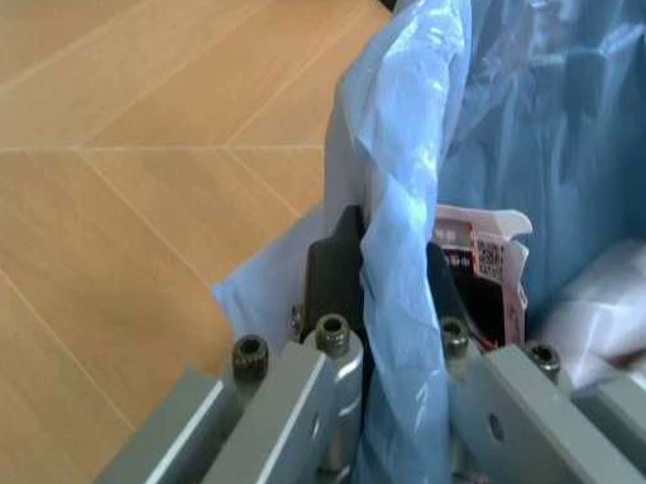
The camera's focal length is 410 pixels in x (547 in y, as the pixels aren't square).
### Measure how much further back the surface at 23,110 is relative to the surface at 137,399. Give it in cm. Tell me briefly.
13.7 cm behind.

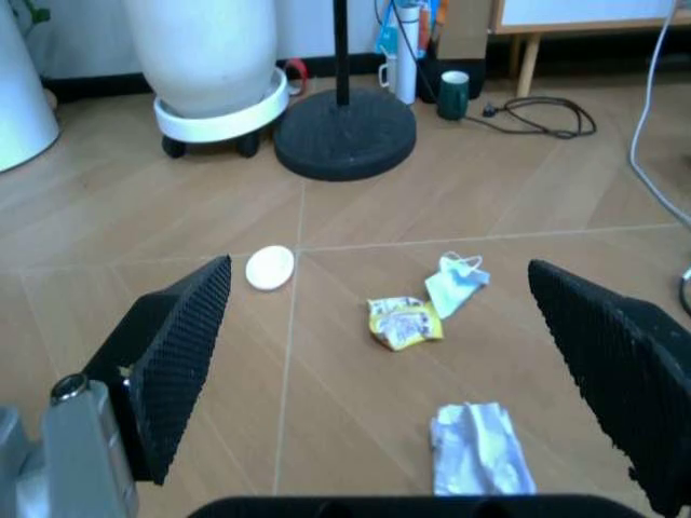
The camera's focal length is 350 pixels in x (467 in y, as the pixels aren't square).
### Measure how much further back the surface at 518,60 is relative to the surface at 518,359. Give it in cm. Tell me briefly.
74.2 cm behind.

